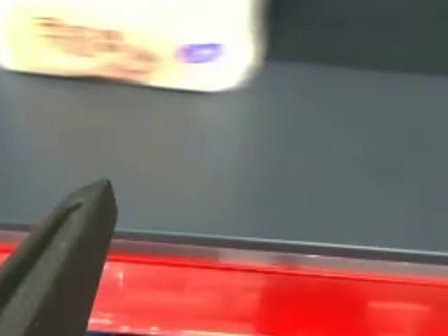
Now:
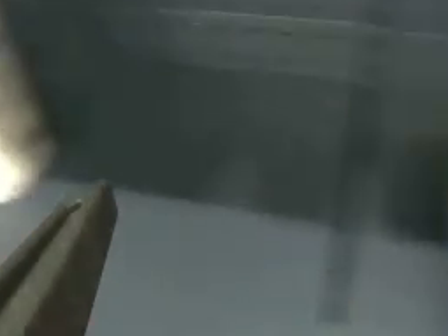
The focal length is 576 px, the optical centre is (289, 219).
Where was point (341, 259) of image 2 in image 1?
out of view
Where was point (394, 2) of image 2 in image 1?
out of view
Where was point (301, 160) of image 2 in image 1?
out of view
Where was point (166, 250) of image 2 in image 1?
out of view
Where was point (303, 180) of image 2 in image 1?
out of view
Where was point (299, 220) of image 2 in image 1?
out of view
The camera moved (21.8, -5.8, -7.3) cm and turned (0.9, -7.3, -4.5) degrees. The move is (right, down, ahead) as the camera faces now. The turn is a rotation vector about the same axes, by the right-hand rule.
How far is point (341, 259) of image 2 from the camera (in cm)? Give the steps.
Same point in image 1: out of view, so can't triangulate
Depth ≈ 37.0 cm
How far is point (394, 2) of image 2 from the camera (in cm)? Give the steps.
Same point in image 1: out of view, so can't triangulate
Depth ≈ 44.1 cm
